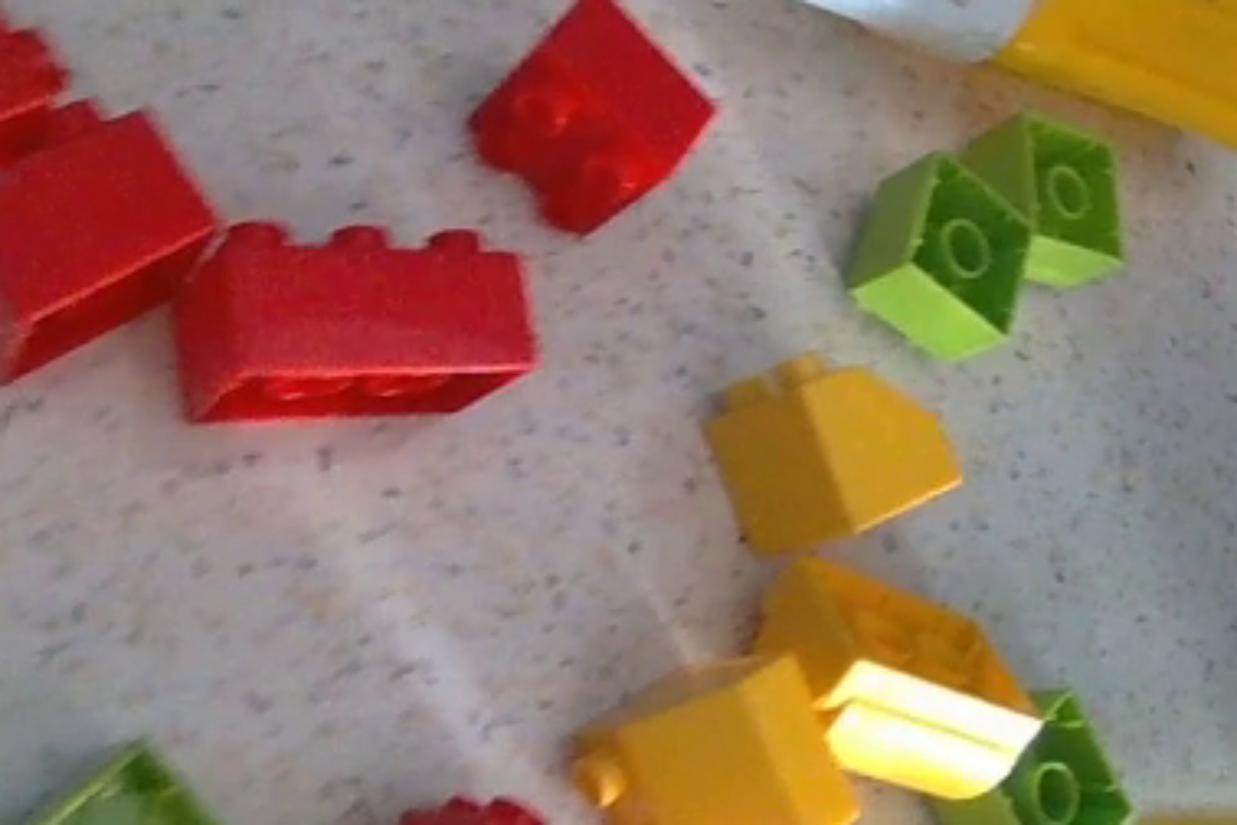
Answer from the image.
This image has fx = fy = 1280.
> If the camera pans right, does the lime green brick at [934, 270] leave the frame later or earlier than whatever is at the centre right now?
Later
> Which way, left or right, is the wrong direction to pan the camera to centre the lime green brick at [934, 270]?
Left
